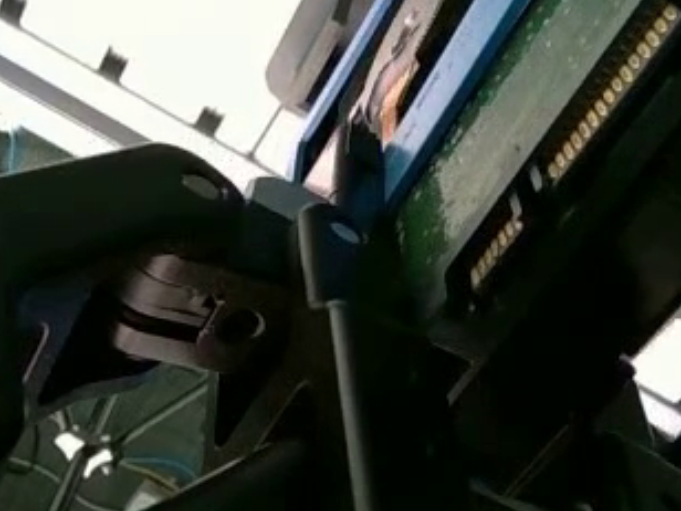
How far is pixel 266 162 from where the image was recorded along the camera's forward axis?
339mm

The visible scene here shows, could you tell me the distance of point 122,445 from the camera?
3.696ft

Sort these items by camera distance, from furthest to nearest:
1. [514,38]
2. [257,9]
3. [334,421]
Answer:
[257,9], [514,38], [334,421]

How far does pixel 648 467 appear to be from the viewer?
0.332 feet

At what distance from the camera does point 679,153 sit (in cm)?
9.1

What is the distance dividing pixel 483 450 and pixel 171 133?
0.249 m

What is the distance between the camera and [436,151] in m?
0.142

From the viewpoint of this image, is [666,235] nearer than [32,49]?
Yes

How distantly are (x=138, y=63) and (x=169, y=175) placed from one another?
0.226 m

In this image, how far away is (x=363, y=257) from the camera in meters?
0.123

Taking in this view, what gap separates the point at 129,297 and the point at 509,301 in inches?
1.80

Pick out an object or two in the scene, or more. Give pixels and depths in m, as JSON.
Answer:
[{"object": "disk", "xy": [533, 118], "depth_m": 0.111}]

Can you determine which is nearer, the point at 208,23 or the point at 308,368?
the point at 308,368

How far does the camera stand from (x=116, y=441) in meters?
1.124

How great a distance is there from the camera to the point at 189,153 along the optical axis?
0.381 ft

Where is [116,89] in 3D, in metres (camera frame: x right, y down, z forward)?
(-0.083, -0.061, 0.327)

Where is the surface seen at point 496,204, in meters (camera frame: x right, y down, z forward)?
(0.020, -0.006, 0.111)

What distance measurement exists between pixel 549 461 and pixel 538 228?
0.031m
